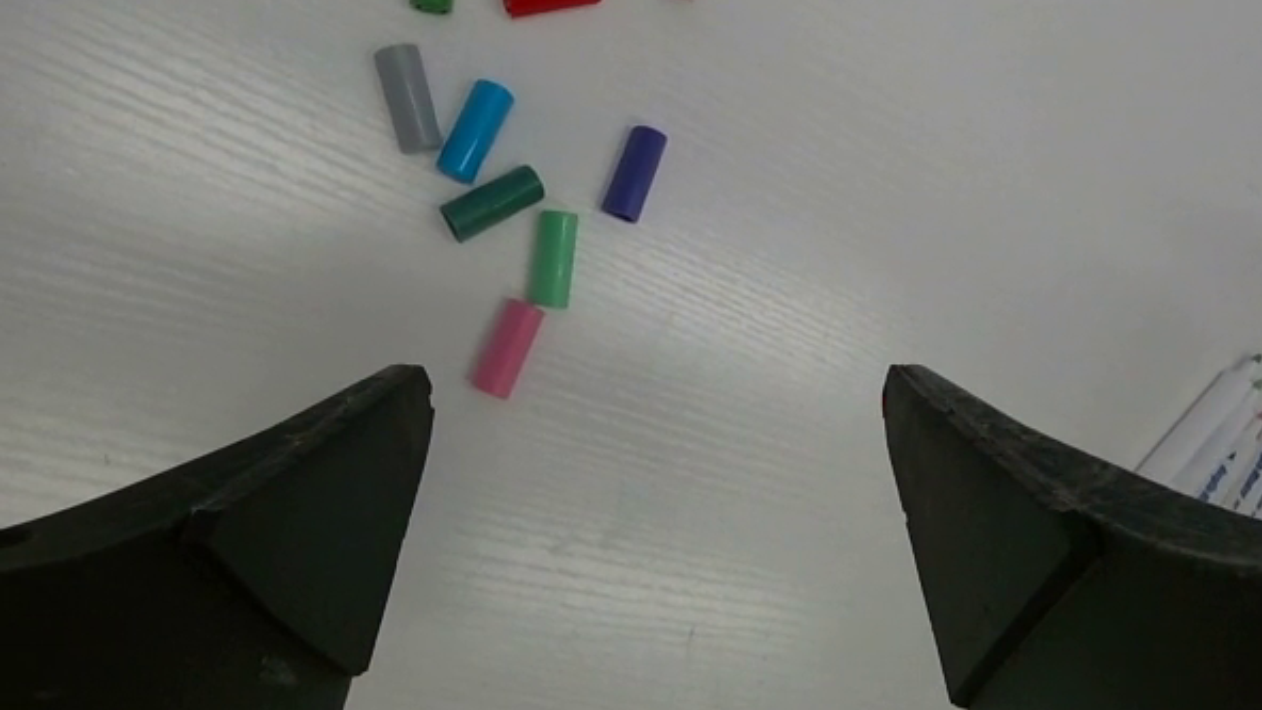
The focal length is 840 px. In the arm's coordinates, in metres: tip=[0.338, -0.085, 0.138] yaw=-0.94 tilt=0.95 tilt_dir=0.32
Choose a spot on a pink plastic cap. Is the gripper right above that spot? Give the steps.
Pink plastic cap: at (514, 335)
Where the gripper would land: (516, 339)
Error right in the image ≈ -0.001 m
Error up in the image ≈ 0.002 m
Image right, in the arm's axes = (cos(yaw), sin(yaw)) = (cos(-0.94), sin(-0.94)) = (0.590, -0.808)
Image up, in the arm's axes = (-sin(yaw), cos(yaw)) = (0.808, 0.590)
Move = error right × image right + error up × image up = -0.001 × (0.590, -0.808) + 0.002 × (0.808, 0.590) = (0.001, 0.002) m
Target = tip + move = (0.338, -0.085) + (0.001, 0.002) = (0.339, -0.083) m
Length of the move = √(0.001² + 0.002²) = 0.002 m
Lined up (within 0.02 m)? 0.002 < 0.02, so yes
